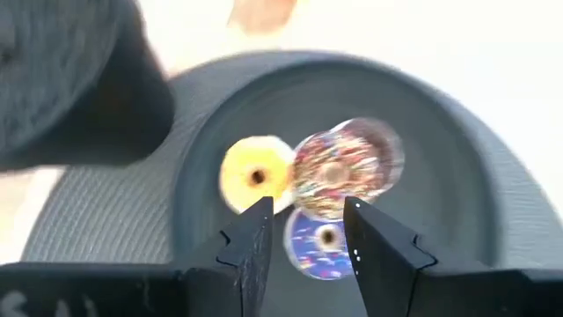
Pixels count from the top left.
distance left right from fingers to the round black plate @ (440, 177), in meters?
right: 0.094 m
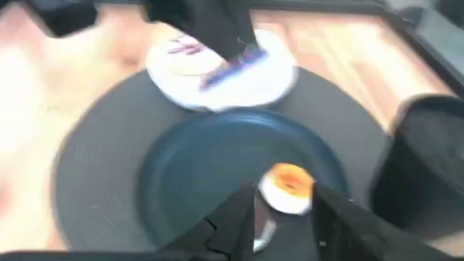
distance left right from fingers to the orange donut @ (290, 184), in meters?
right: 0.022 m
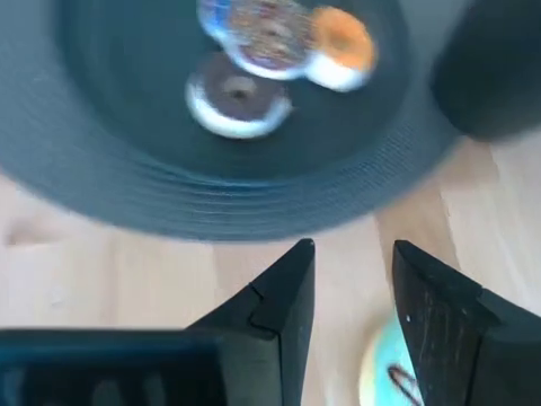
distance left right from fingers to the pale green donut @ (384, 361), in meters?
right: 0.019 m
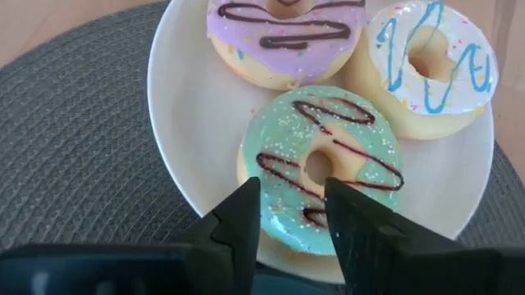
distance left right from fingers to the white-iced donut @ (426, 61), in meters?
right: 0.085 m
